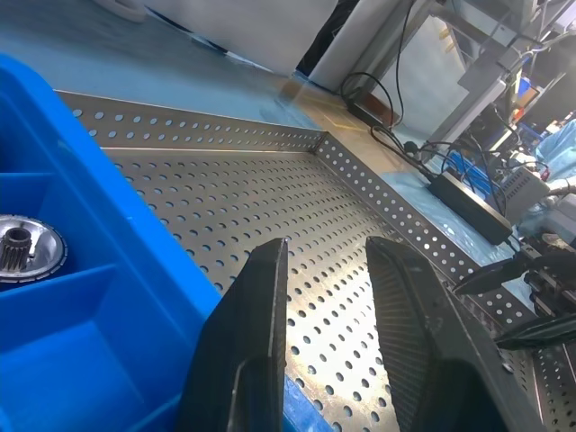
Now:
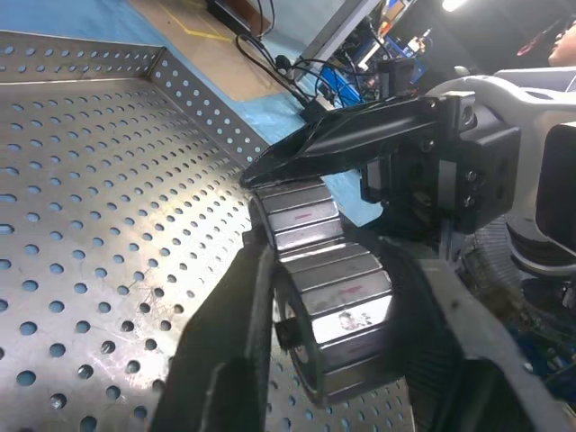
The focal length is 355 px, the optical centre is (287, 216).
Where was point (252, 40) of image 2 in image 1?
[384, 130]
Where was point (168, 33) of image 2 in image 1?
[322, 125]
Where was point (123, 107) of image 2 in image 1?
[300, 168]
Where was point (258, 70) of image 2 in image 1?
[390, 153]
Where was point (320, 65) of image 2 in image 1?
[447, 146]
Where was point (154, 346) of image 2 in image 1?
[328, 299]
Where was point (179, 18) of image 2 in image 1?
[328, 116]
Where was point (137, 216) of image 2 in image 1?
[313, 229]
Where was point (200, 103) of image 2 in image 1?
[349, 169]
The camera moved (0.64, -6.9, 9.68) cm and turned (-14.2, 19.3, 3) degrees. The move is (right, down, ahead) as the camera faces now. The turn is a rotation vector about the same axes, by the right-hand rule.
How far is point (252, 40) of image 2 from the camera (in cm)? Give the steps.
Same point in image 1: (384, 130)
Lens distortion: small
Corrected for the turn = (384, 130) rotated by (14.2, -19.3, -3) degrees = (258, 31)
Shift in y = 31 − 40 = -9 px, too small to triangulate
Depth ≈ 83.6 cm
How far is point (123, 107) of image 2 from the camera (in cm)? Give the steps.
Same point in image 1: (300, 168)
Lens distortion: small
Corrected for the turn = (300, 168) rotated by (14.2, -19.3, -3) degrees = (168, 70)
Shift in x = 168 − 123 = 45 px
Pixels from centre = 168 − 287 = -119 px
Depth = (focal length × move right − pixels from centre × move ahead) ÷ shift = (355 × 0.64 − (-119) × 9.68) ÷ 45 = (227.2 − (-1151.92)) ÷ 45 = 1379.12 ÷ 45 = 30.6 cm
